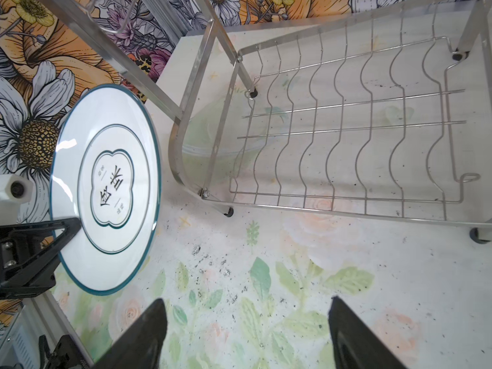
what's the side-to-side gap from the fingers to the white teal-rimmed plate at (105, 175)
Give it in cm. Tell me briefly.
About 16.0 centimeters left, I think.
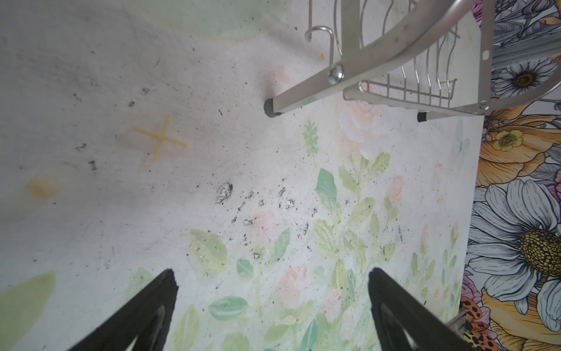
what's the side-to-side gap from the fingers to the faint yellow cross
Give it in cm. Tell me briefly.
About 7.9 centimeters left, I think.
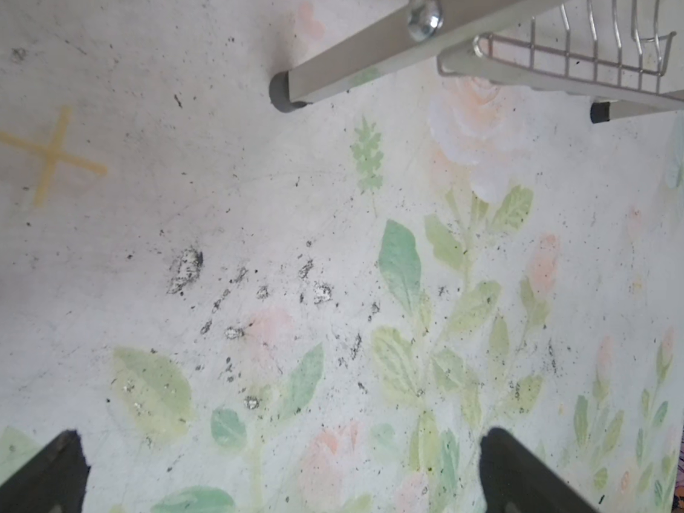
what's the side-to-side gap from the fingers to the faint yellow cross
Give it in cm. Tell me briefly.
About 7.7 centimeters left, I think.
